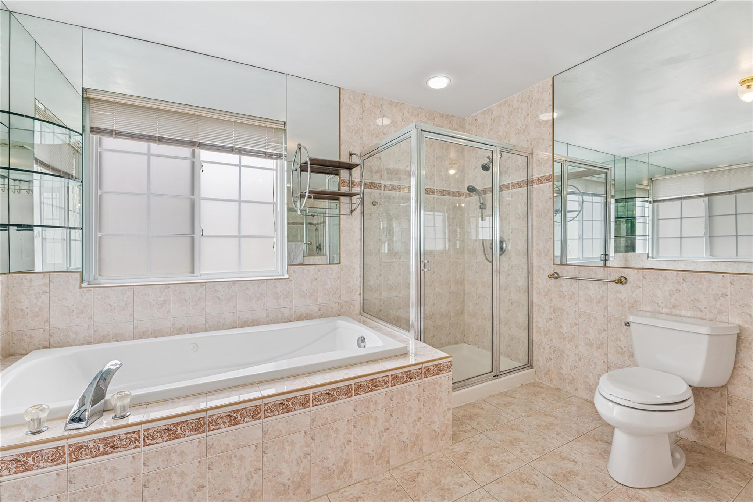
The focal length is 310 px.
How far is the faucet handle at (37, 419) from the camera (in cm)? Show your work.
Edges: (36, 404), (36, 434)
True size ≈ 10.0 cm
Apparent size = 434 - 404 = 30 px
Distance = focal length · true size / apparent size = 310 · 10.0 / 30 = 103.3 cm
